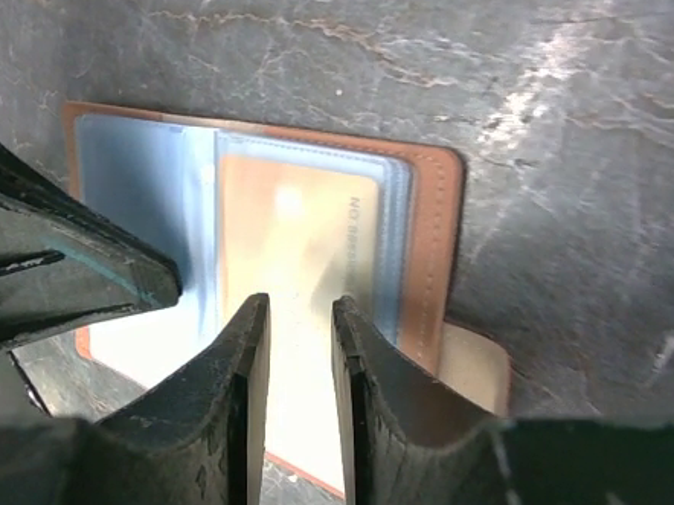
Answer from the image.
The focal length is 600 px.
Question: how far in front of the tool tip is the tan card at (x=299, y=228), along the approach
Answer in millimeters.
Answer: Around 26 mm.

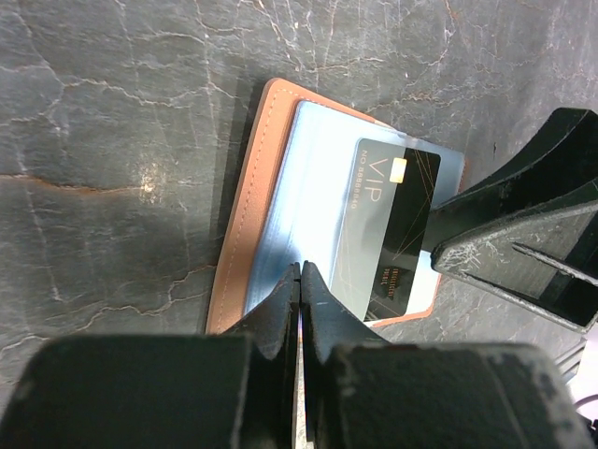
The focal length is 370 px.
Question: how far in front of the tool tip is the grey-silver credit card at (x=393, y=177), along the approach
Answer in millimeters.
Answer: Around 41 mm.

